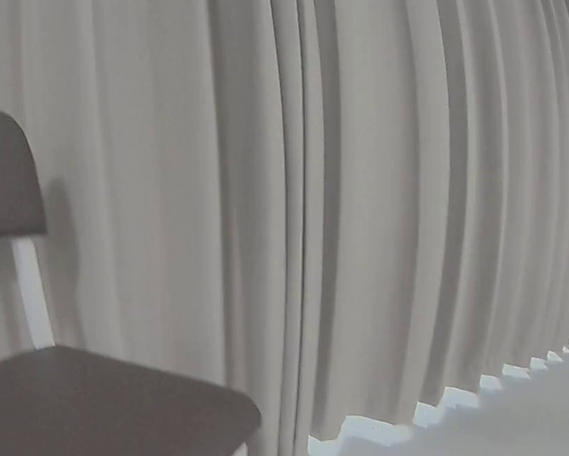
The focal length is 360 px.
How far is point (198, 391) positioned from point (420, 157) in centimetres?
83.3

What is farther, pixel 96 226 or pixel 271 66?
pixel 271 66

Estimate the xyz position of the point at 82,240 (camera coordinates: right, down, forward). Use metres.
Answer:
(-0.338, 0.007, 0.552)

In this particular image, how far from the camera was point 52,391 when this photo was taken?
29.0 cm

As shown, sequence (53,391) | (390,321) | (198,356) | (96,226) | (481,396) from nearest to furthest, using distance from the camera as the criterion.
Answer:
(53,391)
(96,226)
(198,356)
(390,321)
(481,396)

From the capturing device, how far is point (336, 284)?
0.85 meters

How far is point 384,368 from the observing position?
979 millimetres

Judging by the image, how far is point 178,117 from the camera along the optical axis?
63.5 cm

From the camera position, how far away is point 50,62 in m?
0.54

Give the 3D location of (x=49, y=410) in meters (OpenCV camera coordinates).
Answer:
(-0.216, 0.163, 0.253)

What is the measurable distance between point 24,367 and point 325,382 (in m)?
0.71

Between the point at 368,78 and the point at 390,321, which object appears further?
the point at 390,321

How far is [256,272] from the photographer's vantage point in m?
0.72

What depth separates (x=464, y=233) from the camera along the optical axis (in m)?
1.05

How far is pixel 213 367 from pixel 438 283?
653 millimetres

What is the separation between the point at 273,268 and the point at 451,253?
2.025 feet

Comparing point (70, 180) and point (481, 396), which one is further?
point (481, 396)

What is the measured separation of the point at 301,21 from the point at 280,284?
0.53 meters

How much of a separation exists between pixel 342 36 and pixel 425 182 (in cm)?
39.6

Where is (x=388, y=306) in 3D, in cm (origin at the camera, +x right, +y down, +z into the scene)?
(28.4, 19.7, 96.9)

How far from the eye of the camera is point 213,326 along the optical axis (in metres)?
0.65

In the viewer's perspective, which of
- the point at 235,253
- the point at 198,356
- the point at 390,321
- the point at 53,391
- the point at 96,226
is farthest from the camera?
the point at 390,321

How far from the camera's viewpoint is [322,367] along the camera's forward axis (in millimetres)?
864
